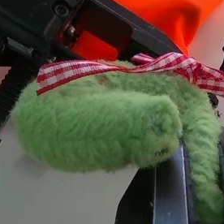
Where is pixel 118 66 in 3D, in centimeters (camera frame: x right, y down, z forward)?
(0.2, -1.2, 8.5)

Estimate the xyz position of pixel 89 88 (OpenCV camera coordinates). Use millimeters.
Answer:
(-5, -5, 75)

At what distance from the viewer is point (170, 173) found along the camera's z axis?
6.5 cm

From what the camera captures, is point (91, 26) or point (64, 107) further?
point (91, 26)

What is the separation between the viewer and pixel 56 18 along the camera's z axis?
11.1cm

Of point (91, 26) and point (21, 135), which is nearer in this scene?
point (21, 135)

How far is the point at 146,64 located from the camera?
90mm

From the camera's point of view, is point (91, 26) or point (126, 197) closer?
point (126, 197)

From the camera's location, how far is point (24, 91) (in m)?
0.075

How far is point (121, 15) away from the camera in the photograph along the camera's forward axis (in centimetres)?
12.1

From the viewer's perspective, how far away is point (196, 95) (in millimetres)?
86

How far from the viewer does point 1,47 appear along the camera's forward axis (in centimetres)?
12.8

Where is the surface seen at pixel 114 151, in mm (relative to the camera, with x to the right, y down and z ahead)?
(1, 8, 64)

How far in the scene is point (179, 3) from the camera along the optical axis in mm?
171

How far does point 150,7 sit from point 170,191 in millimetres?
131

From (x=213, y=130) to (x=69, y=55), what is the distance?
0.207 feet

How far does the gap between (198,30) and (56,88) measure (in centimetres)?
14.4

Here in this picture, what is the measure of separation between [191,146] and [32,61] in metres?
0.075

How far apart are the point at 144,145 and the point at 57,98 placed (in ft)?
0.073

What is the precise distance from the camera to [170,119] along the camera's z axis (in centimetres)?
6.2
